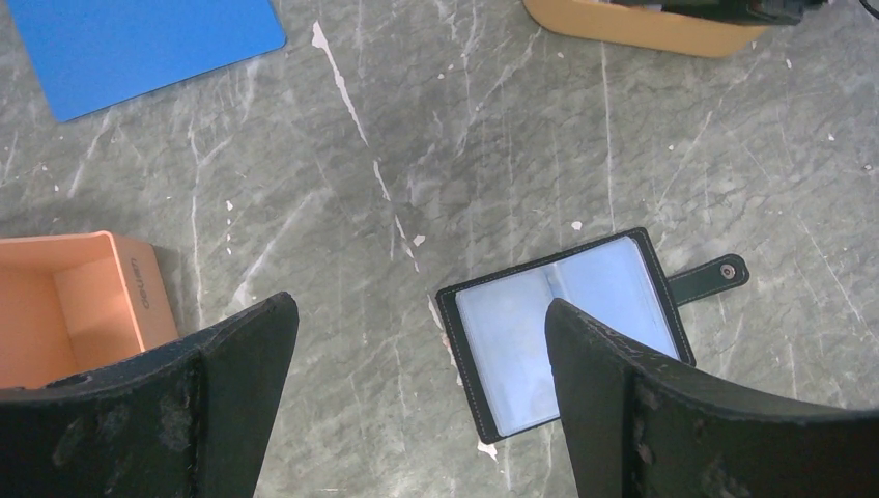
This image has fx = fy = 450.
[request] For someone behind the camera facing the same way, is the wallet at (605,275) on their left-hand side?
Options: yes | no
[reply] no
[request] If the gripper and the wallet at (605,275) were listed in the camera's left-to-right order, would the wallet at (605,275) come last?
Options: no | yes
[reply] yes
